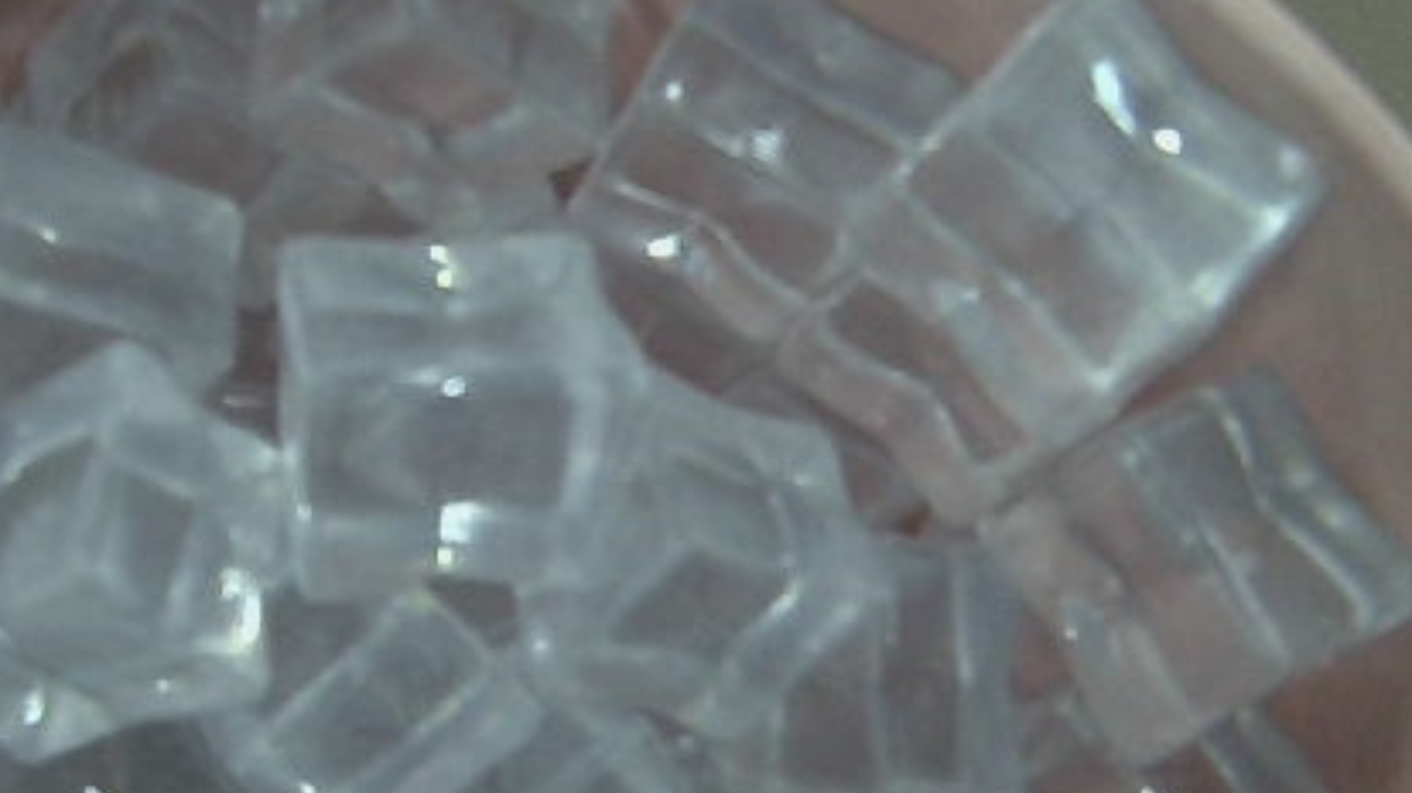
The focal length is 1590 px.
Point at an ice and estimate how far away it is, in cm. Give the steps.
Position in the image: (1198, 555)
Edges: (1059, 638), (1338, 479)
Size in the image = √((1338 - 1059)² + (638 - 479)²) = 321 px
Actual size ≈ 2.9 cm
Depth = focal length × actual size / size in the image = 1590 × 2.9 / 321 = 14.4 cm
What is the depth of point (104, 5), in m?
0.153
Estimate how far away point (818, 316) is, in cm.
15.6
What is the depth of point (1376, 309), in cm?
14.4
